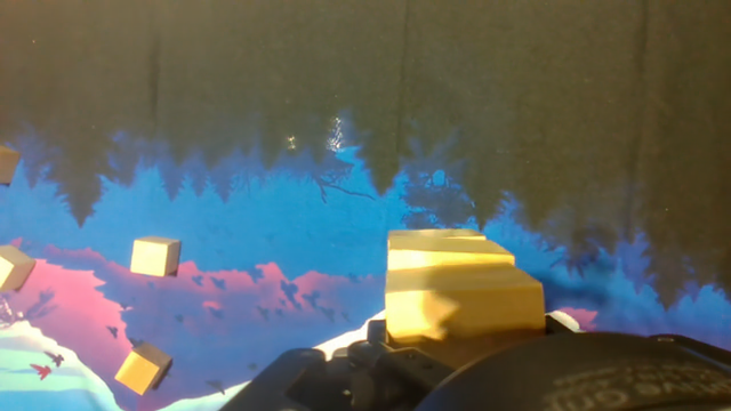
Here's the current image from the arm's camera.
[INFO] the tan block at <143, 370> width (real): 1.4 inches
[INFO] measured depth of the tan block at <143, 370>: 18.3 inches
